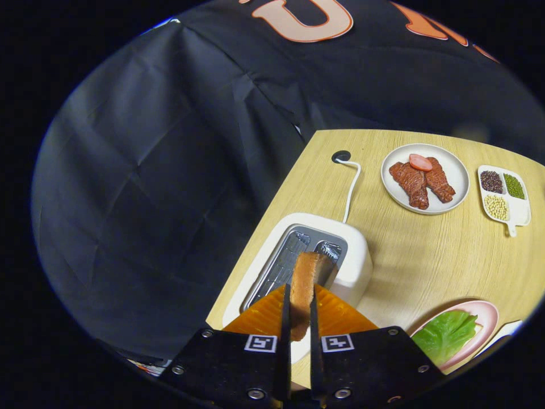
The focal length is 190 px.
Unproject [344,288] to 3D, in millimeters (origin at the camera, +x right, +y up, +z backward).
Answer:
(62, -87, -141)

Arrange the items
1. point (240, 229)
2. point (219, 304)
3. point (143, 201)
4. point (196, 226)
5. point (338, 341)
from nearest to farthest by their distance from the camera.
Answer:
point (338, 341)
point (219, 304)
point (143, 201)
point (196, 226)
point (240, 229)

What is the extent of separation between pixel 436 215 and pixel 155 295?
989 mm

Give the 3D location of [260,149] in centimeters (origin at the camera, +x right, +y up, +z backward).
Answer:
(-6.1, 28.3, -81.0)

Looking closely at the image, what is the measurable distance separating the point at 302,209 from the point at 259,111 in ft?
1.96

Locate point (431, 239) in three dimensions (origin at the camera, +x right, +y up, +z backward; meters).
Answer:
(0.274, -0.069, -0.233)

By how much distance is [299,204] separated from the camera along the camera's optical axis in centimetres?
45.5

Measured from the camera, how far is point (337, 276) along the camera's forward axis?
5.87 inches

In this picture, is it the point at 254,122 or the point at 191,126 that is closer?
the point at 191,126

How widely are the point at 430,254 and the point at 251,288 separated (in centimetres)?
29.3

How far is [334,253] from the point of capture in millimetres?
169

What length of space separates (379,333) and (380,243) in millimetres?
280

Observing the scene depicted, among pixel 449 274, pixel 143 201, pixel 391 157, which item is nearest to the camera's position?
pixel 449 274

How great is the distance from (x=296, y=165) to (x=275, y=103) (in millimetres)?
441

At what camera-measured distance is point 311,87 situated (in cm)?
61.0

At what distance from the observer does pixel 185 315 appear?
67.4 centimetres

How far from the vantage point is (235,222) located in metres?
0.85

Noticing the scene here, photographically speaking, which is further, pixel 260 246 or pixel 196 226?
pixel 196 226

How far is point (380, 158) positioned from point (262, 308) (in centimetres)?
46.5

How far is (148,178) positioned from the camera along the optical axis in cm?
55.8

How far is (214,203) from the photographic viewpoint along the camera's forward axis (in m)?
0.76

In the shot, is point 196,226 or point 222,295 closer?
point 222,295

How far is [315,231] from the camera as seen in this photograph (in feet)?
0.64
